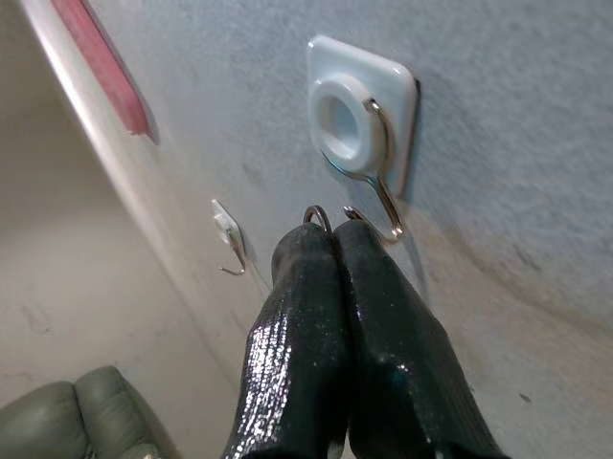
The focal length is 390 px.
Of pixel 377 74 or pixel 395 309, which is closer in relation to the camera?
pixel 395 309

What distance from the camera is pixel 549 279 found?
0.089 meters

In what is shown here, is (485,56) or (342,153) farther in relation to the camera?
(342,153)

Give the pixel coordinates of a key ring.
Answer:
(318, 216)

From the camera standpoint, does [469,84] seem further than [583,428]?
No

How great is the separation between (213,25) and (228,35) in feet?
0.045

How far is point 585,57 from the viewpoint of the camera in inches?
2.45

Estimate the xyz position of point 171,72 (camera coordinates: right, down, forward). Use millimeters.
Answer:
(-85, -98, 246)

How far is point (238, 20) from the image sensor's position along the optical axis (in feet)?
0.482

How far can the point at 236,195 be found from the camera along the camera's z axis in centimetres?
26.2

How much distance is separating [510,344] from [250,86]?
0.443ft

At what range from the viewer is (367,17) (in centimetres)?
9.6

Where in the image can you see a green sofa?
(95, 410)

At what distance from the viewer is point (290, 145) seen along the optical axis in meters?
0.160

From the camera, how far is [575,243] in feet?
0.261

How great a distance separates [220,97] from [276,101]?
0.191 ft

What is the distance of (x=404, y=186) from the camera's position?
0.115 metres

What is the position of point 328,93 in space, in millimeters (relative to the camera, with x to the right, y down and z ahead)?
(6, -37, 108)

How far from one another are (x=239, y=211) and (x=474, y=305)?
0.192 metres
